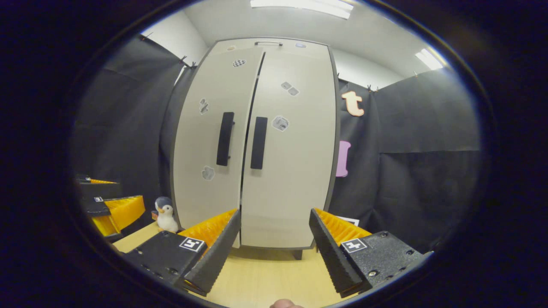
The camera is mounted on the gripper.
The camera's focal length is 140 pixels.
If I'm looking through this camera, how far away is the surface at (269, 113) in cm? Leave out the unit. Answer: 33.2
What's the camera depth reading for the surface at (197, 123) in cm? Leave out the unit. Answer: 32.6
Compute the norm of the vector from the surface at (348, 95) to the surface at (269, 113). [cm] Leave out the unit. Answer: 90.9
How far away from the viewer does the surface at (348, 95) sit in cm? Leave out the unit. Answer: 87.2
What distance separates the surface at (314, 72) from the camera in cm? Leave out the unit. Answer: 33.5
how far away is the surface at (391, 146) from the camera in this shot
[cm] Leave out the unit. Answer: 76.3
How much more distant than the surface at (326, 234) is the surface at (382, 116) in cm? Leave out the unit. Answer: 73.2
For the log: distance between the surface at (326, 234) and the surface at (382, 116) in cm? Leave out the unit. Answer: 120.3
